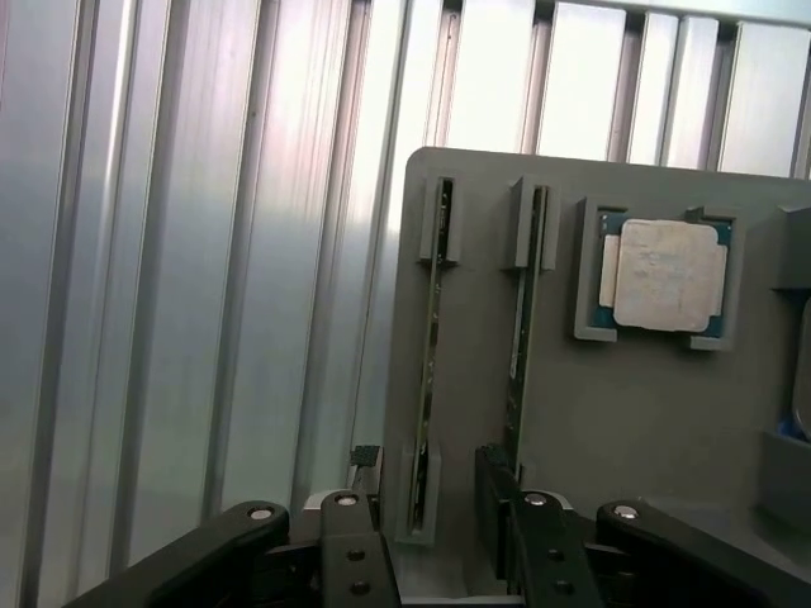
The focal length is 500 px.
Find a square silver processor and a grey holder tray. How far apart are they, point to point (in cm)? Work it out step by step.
Square silver processor: at (663, 274), depth ≈ 19.6 cm
Grey holder tray: at (608, 418), depth ≈ 21.0 cm
Gap in the image plane ≈ 6.2 cm
Depth gap = 21.0 - 19.6 = 1.4 cm
Total distance = √(gap in the image plane² + depth gap²) = √(6.2² + 1.4²) = 6.4 cm
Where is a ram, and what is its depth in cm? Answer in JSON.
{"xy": [431, 331], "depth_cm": 19.7}
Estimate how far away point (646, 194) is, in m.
0.21
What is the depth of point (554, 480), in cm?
21.1
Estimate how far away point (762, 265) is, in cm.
20.8
